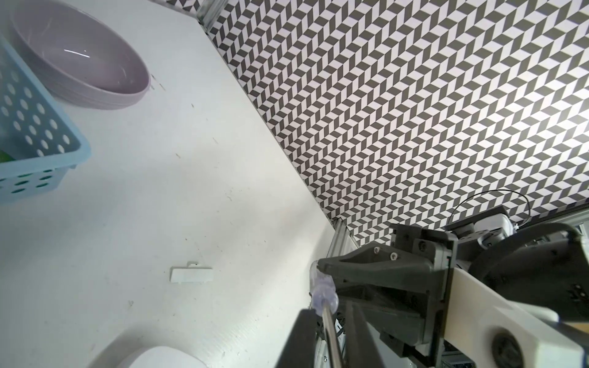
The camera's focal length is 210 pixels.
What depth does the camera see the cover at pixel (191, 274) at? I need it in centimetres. 29.9 centimetres
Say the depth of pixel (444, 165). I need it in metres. 0.597 metres
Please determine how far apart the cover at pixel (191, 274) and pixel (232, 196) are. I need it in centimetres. 16.0 centimetres
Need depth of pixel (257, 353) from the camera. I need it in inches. 12.9 inches
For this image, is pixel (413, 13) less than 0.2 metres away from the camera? no
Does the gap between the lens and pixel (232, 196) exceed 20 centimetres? yes
